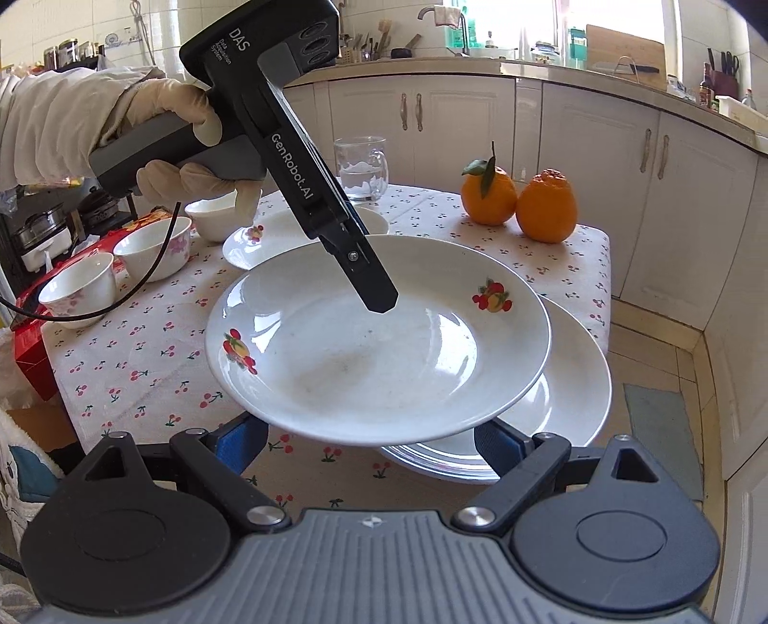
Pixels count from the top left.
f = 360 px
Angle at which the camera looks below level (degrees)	36°
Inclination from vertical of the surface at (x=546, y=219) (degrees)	1°
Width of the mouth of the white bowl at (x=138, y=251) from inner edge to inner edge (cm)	10.3 cm
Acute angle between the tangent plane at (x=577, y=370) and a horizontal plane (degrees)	42°
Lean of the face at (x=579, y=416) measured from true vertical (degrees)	43°
